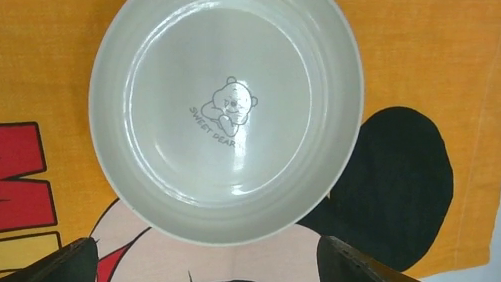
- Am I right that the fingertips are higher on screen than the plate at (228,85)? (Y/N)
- N
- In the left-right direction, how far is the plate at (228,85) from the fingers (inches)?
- right: 0.6 inches
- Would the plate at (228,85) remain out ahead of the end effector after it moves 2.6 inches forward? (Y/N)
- Y
